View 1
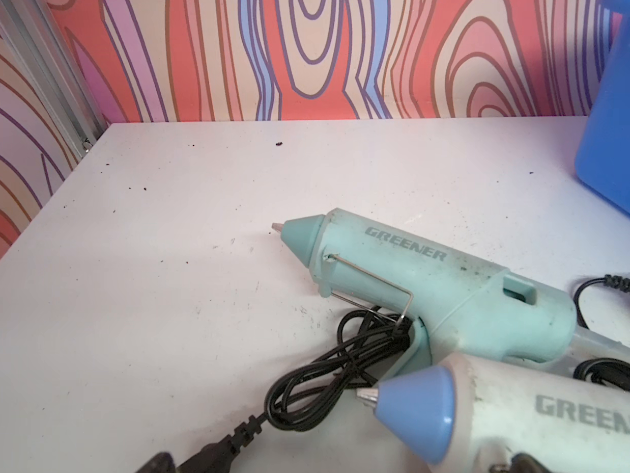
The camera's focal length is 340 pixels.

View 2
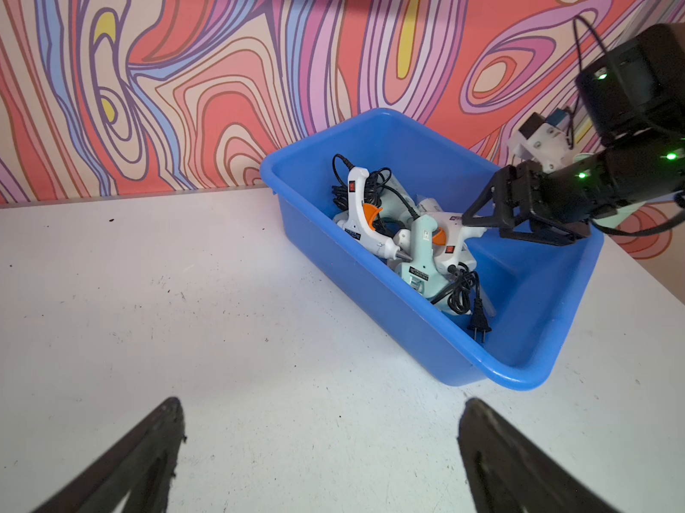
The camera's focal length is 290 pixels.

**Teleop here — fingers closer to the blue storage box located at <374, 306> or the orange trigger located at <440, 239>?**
The blue storage box

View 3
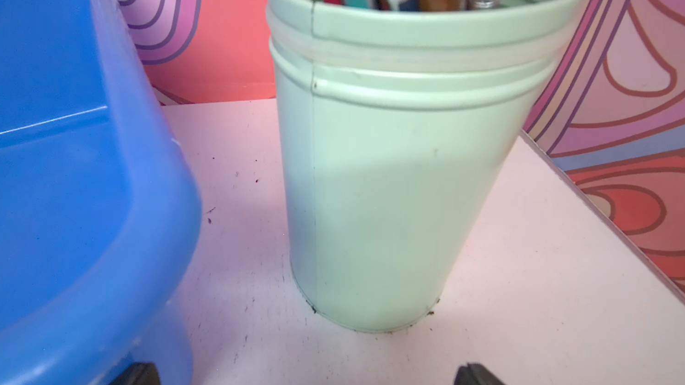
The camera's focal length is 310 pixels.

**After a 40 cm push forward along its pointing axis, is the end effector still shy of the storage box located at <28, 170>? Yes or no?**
No

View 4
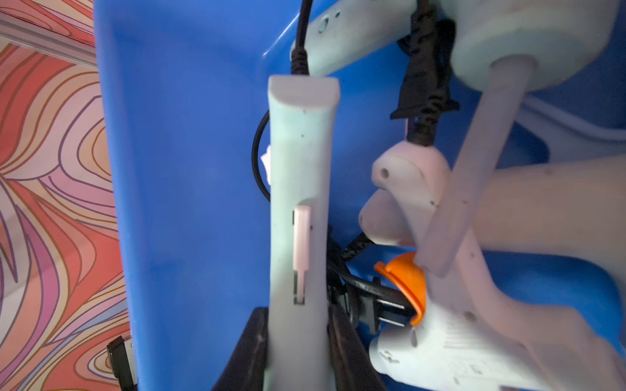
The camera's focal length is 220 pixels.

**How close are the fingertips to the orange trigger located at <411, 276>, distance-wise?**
About 6.0 cm

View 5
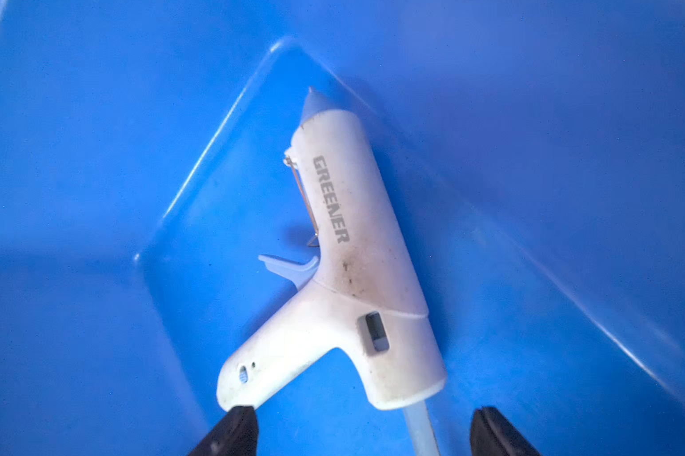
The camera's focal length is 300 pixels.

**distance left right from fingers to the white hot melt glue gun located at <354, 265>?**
Left 0.8 cm

